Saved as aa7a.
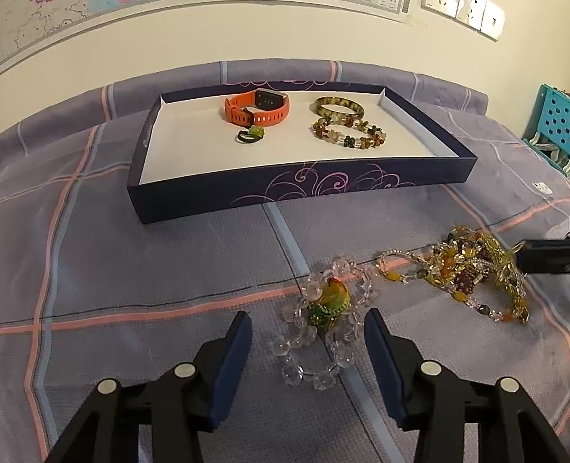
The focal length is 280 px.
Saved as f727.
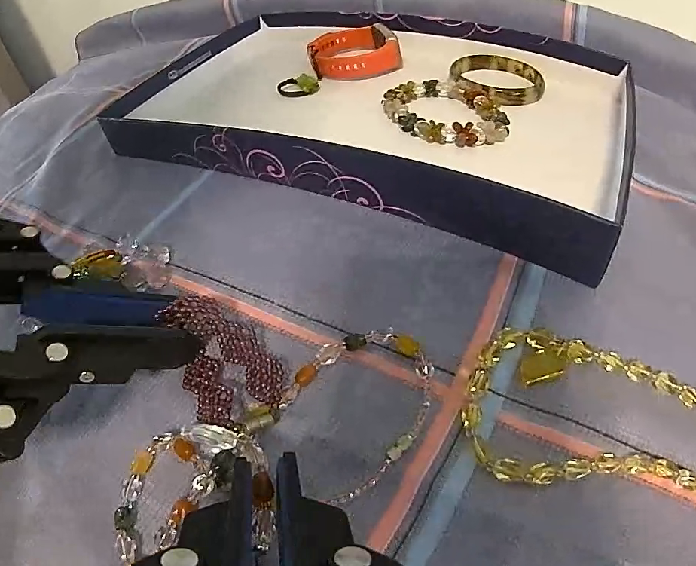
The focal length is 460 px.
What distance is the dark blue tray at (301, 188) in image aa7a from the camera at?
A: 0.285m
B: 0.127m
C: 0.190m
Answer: C
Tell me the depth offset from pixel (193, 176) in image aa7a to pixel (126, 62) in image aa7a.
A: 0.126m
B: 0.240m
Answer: A
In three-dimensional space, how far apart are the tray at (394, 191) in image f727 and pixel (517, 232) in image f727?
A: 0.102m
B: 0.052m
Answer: B
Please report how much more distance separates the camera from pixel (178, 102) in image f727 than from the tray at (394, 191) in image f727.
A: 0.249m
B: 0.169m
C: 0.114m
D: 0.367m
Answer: C
